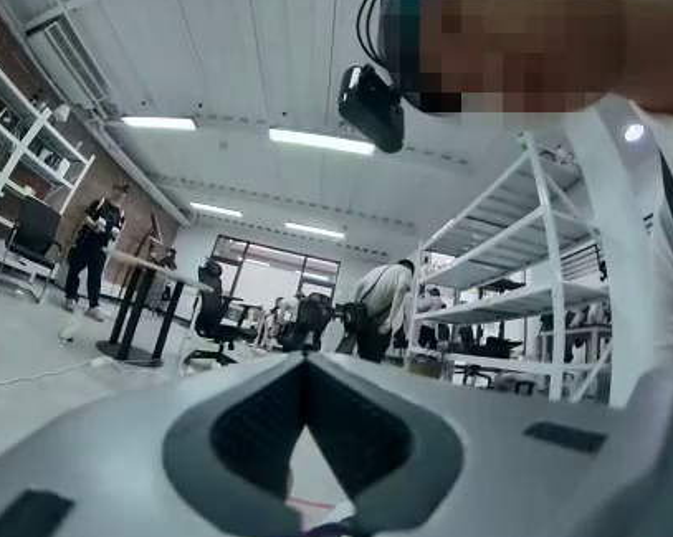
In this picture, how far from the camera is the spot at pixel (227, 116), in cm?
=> The camera is 253.7 centimeters from the spot at pixel (227, 116).
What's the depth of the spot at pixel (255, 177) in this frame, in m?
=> About 3.869 meters.
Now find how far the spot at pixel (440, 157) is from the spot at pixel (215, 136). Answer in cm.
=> ~304.9 centimeters
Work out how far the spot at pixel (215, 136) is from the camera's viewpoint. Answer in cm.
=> About 293.1 centimeters from the camera.
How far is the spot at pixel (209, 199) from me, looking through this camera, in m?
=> Roughly 4.450 meters.
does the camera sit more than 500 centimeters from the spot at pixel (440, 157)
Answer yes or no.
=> no
